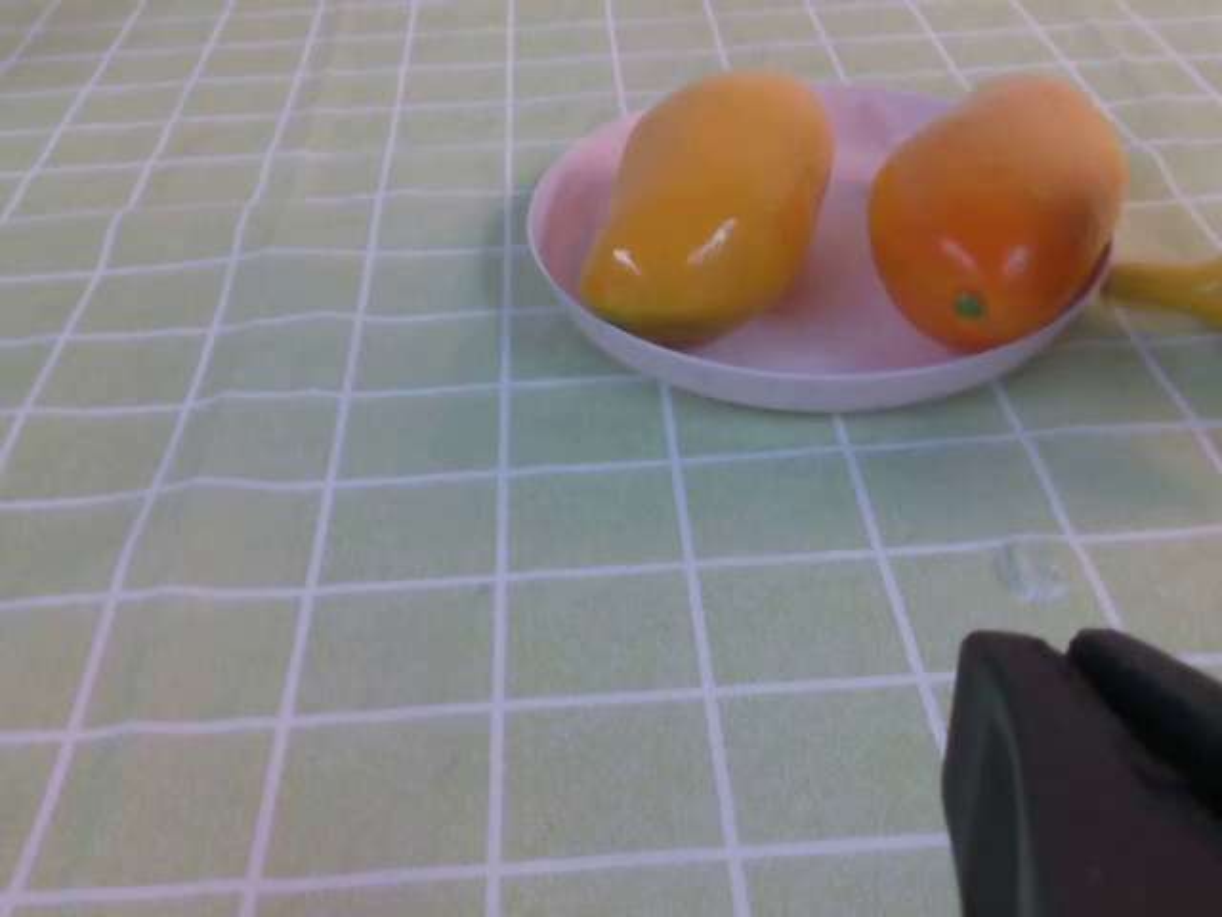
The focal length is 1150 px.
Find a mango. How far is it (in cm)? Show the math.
Location: (718, 201)
Edge pixels: (618, 172), (811, 240)
Span in pixels = sqrt((811 - 618)**2 + (240 - 172)**2) = 205 px
Actual span ~ 6.2 cm
Depth = focal length * actual span / span in pixels = 1150 * 6.2 / 205 = 34.8 cm
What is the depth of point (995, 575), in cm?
28.7
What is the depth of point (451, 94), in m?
0.51
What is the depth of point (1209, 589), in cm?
28.0
